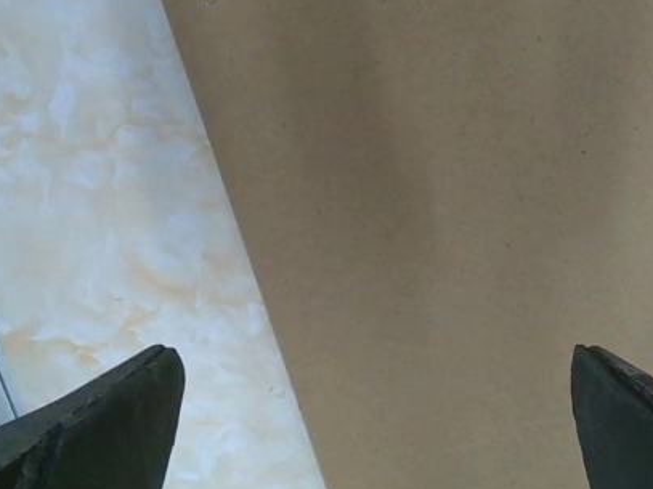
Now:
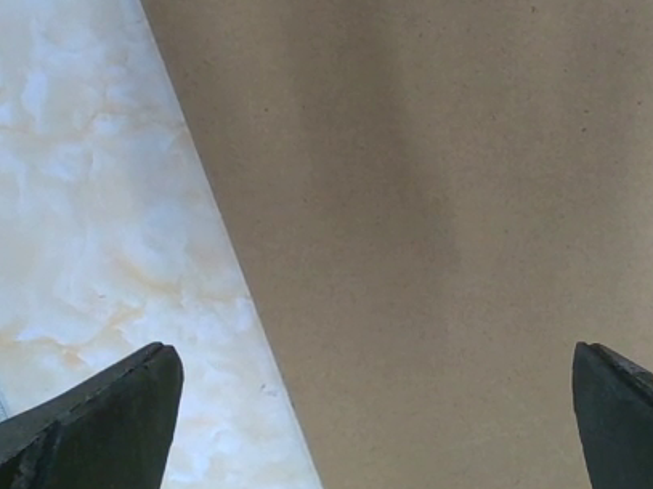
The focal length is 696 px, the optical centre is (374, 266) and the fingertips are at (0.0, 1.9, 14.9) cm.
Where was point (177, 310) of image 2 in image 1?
[191, 314]
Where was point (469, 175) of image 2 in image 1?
[474, 192]
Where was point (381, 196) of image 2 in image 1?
[390, 209]
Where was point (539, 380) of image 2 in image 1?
[536, 386]
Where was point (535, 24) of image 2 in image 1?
[539, 53]
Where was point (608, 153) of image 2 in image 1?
[605, 174]
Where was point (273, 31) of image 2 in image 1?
[294, 52]
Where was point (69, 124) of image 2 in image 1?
[94, 134]
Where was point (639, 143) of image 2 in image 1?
[634, 166]
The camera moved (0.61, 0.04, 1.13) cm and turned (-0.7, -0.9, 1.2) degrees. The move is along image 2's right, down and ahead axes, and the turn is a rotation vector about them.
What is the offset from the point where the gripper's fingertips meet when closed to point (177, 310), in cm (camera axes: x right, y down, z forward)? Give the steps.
In image 1: (191, 314)
Lens distortion: small
Without the rotation = (191, 314) rotated by (0.7, 0.9, -1.2) degrees = (204, 309)
Disparity in x = 204 − 177 = 27 px
Pixels from centre = 204 − 374 = -170 px
Depth = (focal length × move right − pixels from centre × move ahead) ÷ disparity = (696 × 0.61 − (-170) × 1.13) ÷ 27 = (424.56 − (-192.1)) ÷ 27 = 616.66 ÷ 27 = 22.8 cm
Right of the camera = (x − centre x) × depth ÷ focal length = (177 − 374) × 22.8 ÷ 696 = -6.5 cm
Down from the camera = (y − centre y) × depth ÷ focal length = (310 − 266) × 22.8 ÷ 696 = 1.4 cm
Offset = (right, down, depth) − fingertips = (-6.5, 1.4, 22.8) − (0.0, 1.9, 14.9) = (-6.5, -0.5, 7.9) cm
Between the fingers? no
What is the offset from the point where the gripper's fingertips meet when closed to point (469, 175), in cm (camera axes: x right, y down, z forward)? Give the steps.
In image 1: (474, 192)
Lens distortion: small
Without the rotation = (474, 192) rotated by (0.7, 0.9, -1.2) degrees = (484, 181)
Disparity in x = 484 − 469 = 15 px
Pixels from centre = 484 − 374 = 110 px
Depth = (focal length × move right − pixels from centre × move ahead) ÷ disparity = (696 × 0.61 − 110 × 1.13) ÷ 15 = (424.56 − 124.3) ÷ 15 = 300.26 ÷ 15 = 20.0 cm
Right of the camera = (x − centre x) × depth ÷ focal length = (469 − 374) × 20.0 ÷ 696 = 2.7 cm
Down from the camera = (y − centre y) × depth ÷ focal length = (175 − 266) × 20.0 ÷ 696 = -2.6 cm
Offset = (right, down, depth) − fingertips = (2.7, -2.6, 20.0) − (0.0, 1.9, 14.9) = (2.7, -4.5, 5.1) cm
Between the fingers? no
